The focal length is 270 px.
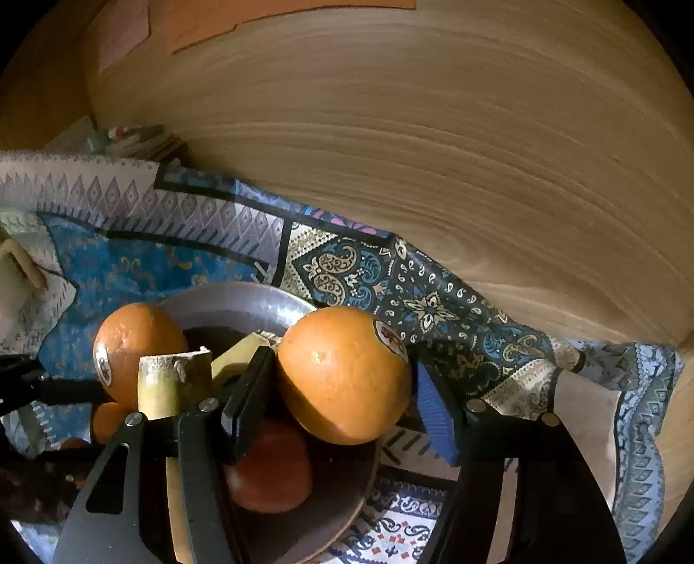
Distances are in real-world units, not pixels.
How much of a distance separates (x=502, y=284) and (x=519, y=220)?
2.05 inches

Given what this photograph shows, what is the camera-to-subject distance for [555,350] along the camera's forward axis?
4.95 inches

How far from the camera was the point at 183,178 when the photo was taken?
6.65 inches

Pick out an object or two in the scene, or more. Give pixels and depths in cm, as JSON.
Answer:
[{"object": "wooden wall", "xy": [433, 129], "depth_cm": 11.9}, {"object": "reddish round fruit", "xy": [271, 468], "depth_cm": 8.6}]

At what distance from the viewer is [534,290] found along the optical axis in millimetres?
154

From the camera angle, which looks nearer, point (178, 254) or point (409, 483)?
point (409, 483)

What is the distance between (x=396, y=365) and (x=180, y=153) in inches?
10.15

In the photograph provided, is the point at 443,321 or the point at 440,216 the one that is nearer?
the point at 440,216

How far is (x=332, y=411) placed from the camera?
0.085 meters

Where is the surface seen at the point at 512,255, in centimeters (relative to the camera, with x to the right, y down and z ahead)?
(11.2, -2.1, 14.6)

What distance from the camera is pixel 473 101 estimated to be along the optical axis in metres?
0.098

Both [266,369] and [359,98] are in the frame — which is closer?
[266,369]

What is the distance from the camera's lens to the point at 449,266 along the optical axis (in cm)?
17.2

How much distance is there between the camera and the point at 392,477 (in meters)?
0.117

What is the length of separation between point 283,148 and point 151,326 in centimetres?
14.4

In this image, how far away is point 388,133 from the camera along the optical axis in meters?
0.132

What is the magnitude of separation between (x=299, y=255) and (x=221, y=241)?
72mm

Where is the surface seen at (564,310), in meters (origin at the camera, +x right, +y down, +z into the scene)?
(0.168, 0.018, 0.147)
